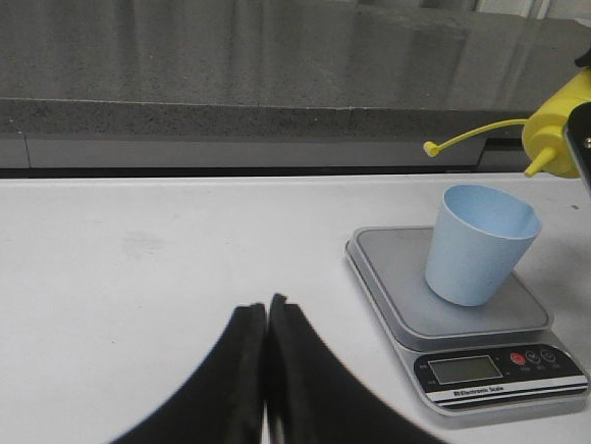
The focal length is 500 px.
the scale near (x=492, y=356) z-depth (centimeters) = 40.6
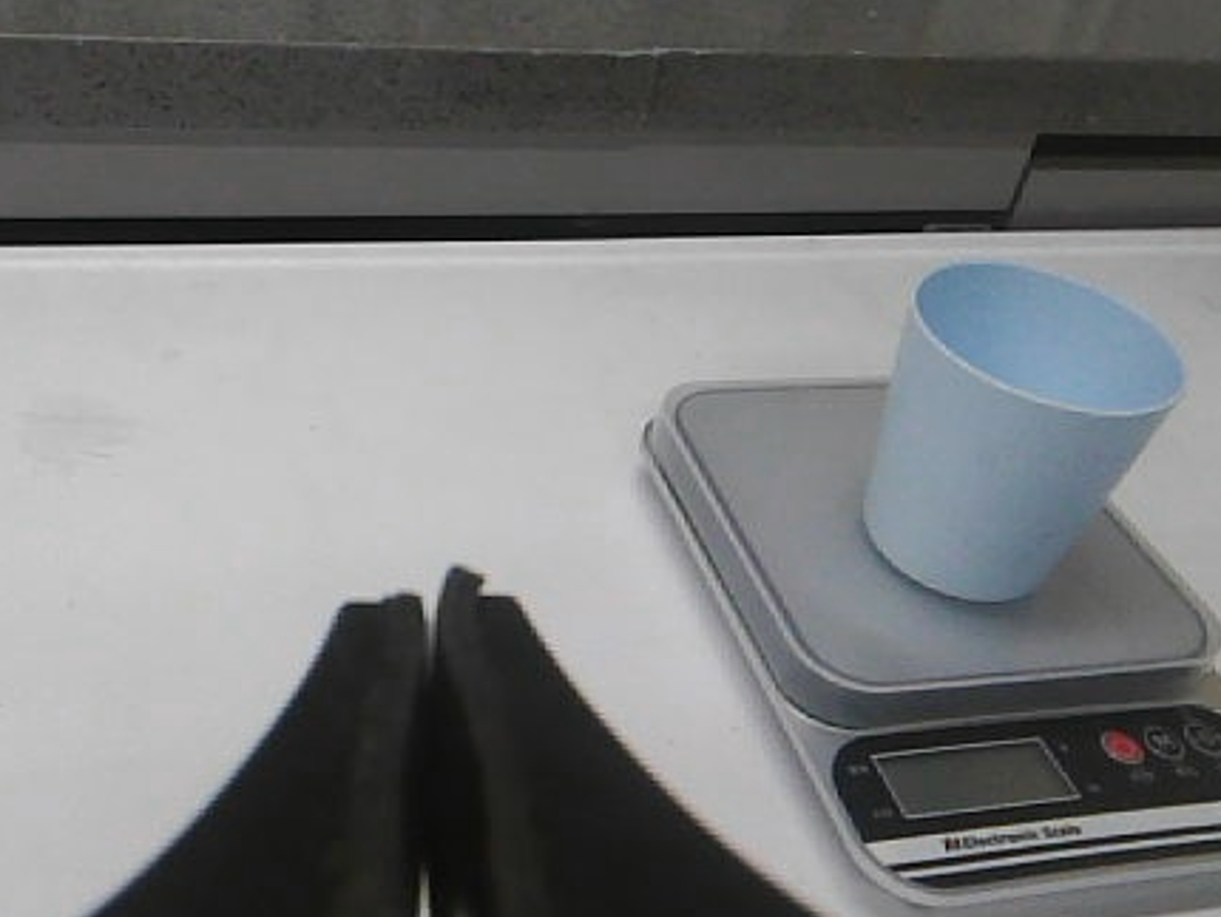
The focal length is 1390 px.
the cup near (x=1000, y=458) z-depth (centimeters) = 38.8
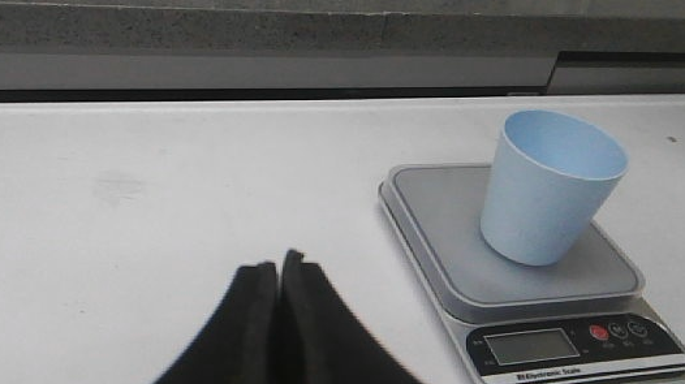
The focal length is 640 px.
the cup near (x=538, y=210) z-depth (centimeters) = 39.4
